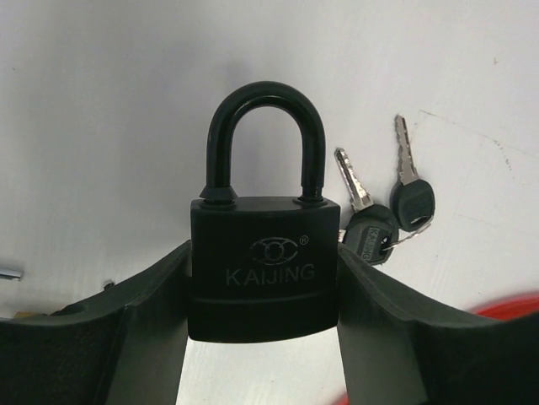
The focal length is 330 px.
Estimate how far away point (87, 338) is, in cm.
5.7
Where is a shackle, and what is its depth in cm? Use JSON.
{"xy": [257, 94], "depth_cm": 10.5}
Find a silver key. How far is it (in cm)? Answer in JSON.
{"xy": [407, 169], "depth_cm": 17.7}
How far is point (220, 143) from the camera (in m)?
0.107
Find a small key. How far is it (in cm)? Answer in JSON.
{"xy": [371, 231], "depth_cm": 17.0}
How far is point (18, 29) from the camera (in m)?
0.117
